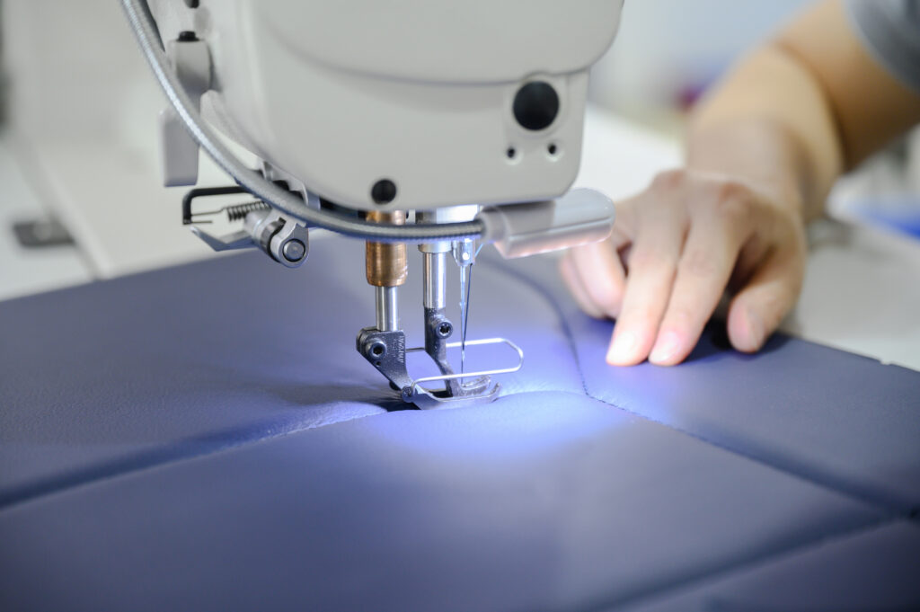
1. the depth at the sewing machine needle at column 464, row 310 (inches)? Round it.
14in
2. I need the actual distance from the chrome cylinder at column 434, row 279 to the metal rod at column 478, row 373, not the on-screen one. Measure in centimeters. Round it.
3cm
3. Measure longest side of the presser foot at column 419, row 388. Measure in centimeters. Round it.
4cm
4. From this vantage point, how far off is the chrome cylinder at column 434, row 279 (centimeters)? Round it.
35cm
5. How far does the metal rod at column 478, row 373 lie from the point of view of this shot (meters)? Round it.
0.35m
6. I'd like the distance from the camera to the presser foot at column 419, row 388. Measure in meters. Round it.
0.35m
